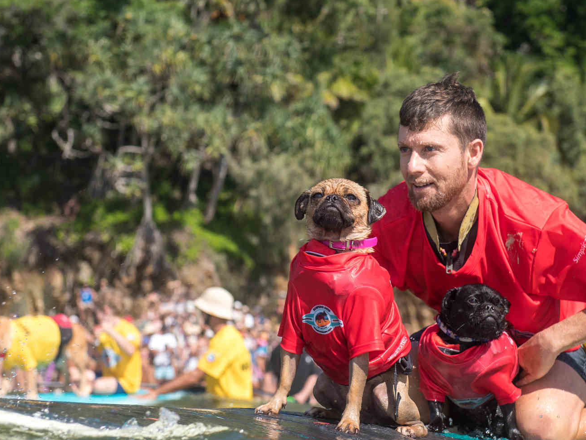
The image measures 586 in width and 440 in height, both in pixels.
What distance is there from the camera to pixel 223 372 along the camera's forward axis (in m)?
8.61

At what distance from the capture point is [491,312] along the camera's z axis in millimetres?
4069

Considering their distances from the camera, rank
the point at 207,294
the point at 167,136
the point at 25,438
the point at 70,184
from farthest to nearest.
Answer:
the point at 70,184 → the point at 167,136 → the point at 207,294 → the point at 25,438

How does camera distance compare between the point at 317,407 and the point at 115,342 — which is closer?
the point at 317,407

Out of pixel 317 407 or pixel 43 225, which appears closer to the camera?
pixel 317 407

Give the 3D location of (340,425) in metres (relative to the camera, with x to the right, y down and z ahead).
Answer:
(0.22, 0.95, 3.96)

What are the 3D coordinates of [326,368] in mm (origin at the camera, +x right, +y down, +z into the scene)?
(177, 778, 4461)

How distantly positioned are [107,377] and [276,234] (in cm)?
1479

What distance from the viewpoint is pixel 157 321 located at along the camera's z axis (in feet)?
46.6

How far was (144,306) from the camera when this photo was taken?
2328cm

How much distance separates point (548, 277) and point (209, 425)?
1.83 metres

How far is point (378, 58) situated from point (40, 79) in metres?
11.1

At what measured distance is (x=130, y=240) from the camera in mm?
24465

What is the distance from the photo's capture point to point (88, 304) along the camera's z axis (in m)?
20.6

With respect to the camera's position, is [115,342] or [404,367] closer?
[404,367]

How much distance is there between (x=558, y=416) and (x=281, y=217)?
2007 centimetres

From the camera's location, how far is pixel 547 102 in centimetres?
2817

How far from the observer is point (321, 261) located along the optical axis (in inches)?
164

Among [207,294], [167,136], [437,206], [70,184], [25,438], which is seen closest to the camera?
[25,438]

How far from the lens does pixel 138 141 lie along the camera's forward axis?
86.3 feet

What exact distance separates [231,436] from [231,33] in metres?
21.8

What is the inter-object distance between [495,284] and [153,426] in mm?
1919

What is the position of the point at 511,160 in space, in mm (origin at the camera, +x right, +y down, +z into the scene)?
(6090, -1645, 23353)
